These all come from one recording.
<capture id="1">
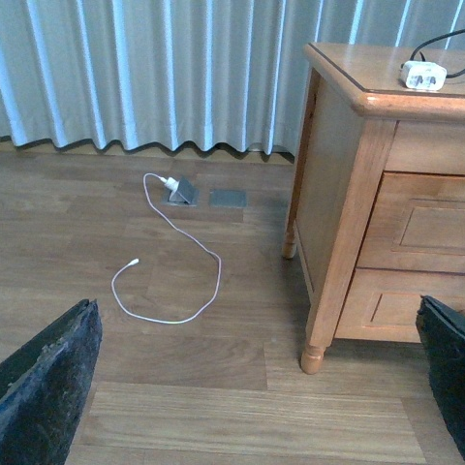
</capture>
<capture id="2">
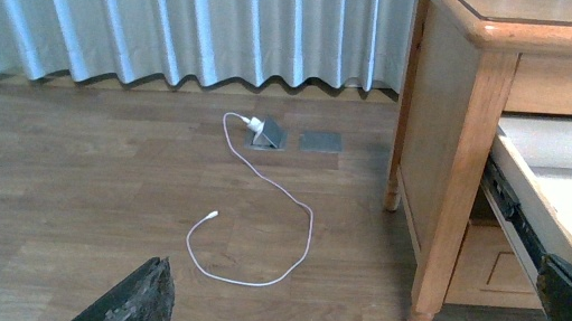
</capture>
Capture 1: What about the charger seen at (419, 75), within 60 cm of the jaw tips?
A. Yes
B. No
A.

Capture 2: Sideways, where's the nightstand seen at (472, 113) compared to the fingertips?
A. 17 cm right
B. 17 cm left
A.

